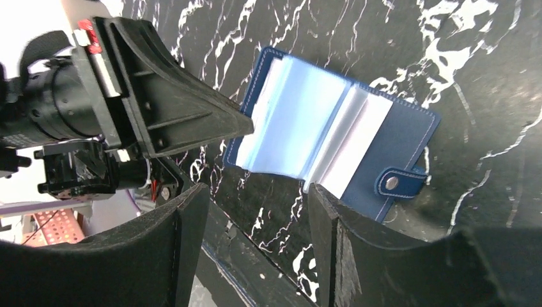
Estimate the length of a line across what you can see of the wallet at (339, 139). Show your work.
Actual span ≈ 14.7 cm
Opposite edges: (242, 104), (424, 170)
Apparent span = √((424 − 242)² + (170 − 104)²) = 194 px
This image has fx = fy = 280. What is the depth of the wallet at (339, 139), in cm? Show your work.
Distance = focal length × actual span ÷ apparent span = 280 × 14.7 ÷ 194 = 21.2 cm
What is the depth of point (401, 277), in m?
0.052
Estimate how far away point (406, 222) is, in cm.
21.4
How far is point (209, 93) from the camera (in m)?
0.218
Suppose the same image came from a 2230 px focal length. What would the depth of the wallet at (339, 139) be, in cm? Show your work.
Distance = focal length × actual span ÷ apparent span = 2230 × 14.7 ÷ 194 = 169.0 cm
